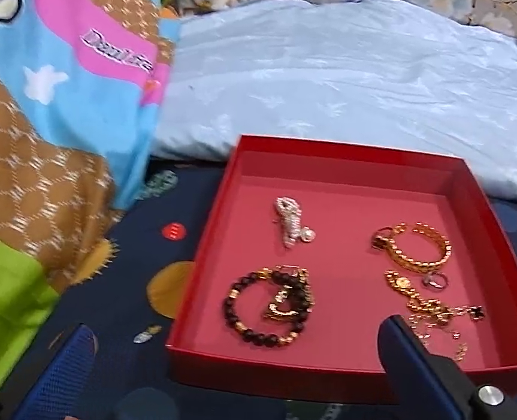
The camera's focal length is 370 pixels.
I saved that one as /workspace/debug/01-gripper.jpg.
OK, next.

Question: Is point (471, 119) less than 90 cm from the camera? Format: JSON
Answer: {"result": true}

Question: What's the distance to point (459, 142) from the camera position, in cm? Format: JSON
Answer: {"result_cm": 40.2}

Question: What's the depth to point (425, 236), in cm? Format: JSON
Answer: {"result_cm": 32.5}

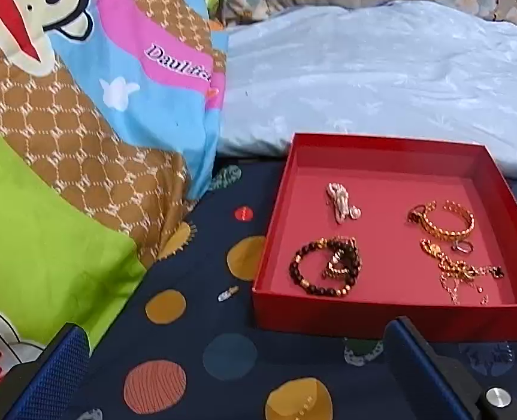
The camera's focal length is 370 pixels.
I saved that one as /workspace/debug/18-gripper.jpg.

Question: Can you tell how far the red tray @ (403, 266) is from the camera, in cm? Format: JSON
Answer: {"result_cm": 31.8}

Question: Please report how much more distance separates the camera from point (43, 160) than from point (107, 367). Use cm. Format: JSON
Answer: {"result_cm": 4.2}

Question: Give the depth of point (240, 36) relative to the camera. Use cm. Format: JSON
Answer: {"result_cm": 83.8}

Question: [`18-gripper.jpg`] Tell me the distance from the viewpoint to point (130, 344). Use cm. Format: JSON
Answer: {"result_cm": 27.5}

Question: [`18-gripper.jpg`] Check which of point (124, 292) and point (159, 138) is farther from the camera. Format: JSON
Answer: {"result": "point (159, 138)"}

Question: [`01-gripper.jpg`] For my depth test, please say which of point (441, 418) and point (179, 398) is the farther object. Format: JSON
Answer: {"result": "point (179, 398)"}

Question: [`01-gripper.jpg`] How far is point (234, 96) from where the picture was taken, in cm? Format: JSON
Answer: {"result_cm": 45.8}

